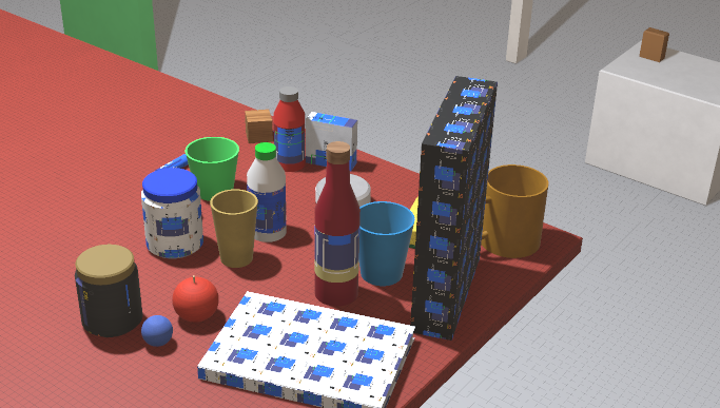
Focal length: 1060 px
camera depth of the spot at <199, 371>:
4.3 feet
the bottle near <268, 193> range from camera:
5.0 feet
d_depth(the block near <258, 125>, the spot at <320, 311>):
1.3 feet
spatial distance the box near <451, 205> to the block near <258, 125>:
2.0 feet
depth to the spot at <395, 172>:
5.7 feet
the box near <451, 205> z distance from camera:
4.2 feet
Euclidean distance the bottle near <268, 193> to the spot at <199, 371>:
1.0 feet
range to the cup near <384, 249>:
4.7 feet
